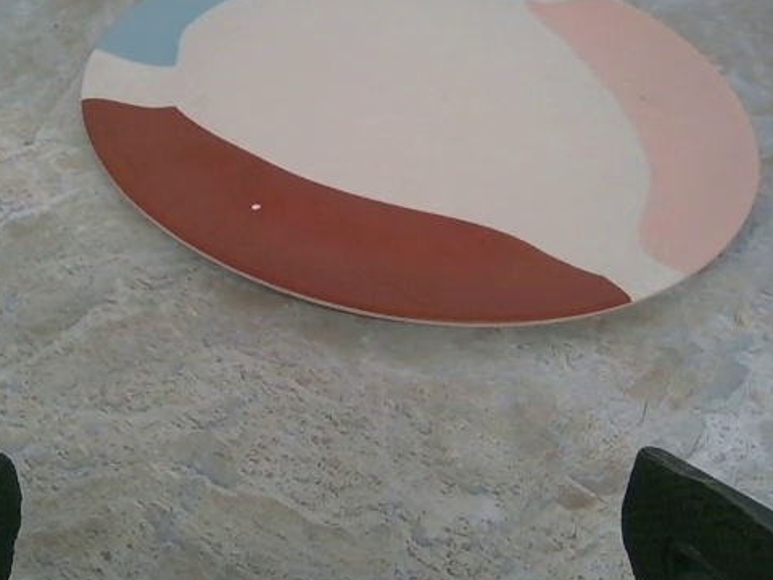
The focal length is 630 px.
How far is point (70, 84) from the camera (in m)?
0.25
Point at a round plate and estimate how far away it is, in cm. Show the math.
Pixel: (398, 132)
Opposite edges: (82, 106), (756, 162)
Apparent size = sqrt((756 - 82)^2 + (162 - 106)^2) = 676 px
Real size ≈ 23.9 cm
Distance = focal length * real size / apparent size = 630 * 23.9 / 676 = 22.3 cm
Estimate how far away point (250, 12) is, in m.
0.28
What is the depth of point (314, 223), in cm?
19.1
